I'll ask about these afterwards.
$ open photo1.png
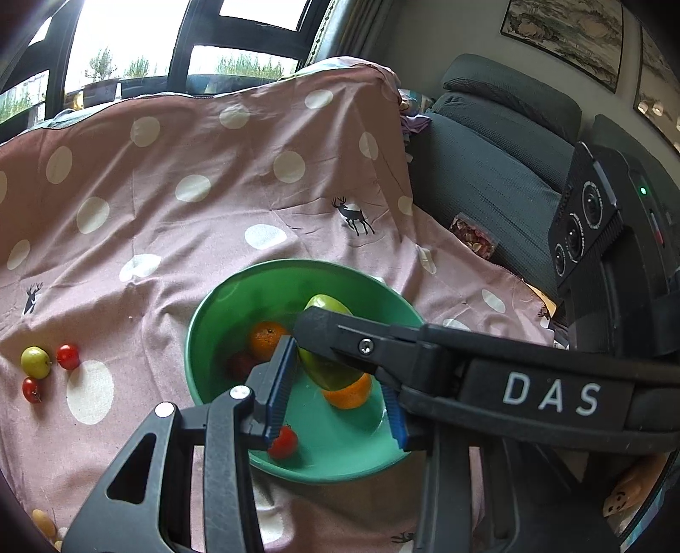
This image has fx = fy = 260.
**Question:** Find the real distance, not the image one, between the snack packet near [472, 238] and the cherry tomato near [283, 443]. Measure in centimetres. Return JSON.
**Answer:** {"answer_cm": 55.9}

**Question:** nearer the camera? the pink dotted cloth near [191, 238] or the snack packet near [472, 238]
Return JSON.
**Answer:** {"answer": "pink dotted cloth"}

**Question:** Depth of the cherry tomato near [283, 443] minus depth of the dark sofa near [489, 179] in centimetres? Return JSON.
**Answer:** {"answer_cm": -42.2}

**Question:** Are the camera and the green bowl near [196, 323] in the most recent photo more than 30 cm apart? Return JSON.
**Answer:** {"answer": false}

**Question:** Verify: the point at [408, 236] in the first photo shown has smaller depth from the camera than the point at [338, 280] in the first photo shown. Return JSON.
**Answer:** {"answer": false}

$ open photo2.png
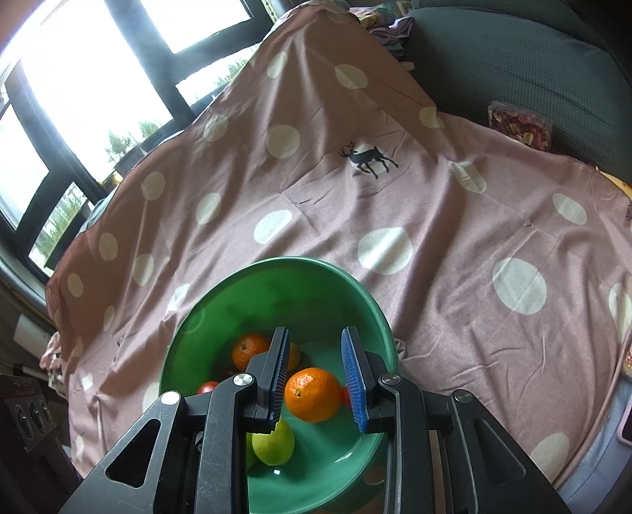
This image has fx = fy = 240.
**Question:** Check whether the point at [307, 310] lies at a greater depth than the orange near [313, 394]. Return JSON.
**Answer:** {"answer": true}

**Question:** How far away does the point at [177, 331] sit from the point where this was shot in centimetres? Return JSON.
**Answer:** {"answer_cm": 20.3}

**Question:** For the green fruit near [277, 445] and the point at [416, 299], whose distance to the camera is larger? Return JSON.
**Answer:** {"answer": "point at [416, 299]"}

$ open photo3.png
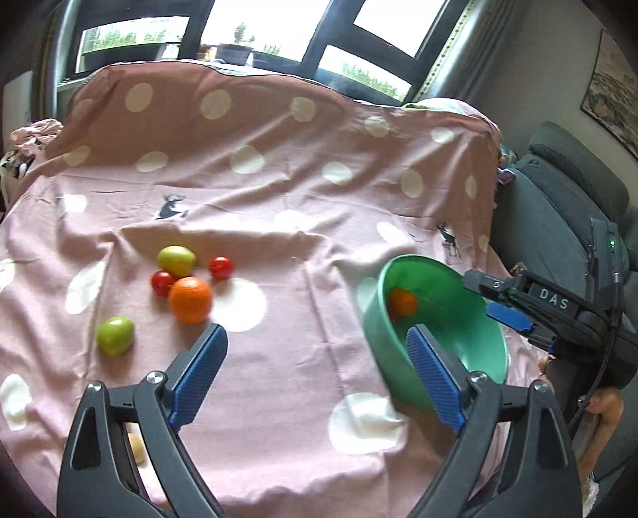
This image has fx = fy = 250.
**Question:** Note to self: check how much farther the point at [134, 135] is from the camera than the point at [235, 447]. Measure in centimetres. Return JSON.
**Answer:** {"answer_cm": 19.4}

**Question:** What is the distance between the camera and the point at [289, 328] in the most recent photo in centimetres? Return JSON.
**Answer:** {"answer_cm": 25.5}

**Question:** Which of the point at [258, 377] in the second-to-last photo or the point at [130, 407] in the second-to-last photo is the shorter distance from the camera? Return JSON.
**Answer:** {"answer": "point at [258, 377] in the second-to-last photo"}

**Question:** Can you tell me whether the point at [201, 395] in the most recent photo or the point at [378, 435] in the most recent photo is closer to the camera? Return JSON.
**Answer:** {"answer": "point at [201, 395] in the most recent photo"}

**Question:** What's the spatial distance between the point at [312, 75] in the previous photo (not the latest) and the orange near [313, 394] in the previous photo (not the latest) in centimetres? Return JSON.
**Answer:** {"answer_cm": 49.6}

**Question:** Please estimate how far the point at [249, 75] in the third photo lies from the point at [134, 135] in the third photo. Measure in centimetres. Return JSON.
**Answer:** {"answer_cm": 28.1}

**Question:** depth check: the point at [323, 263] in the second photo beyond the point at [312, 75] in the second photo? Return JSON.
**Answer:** {"answer": false}

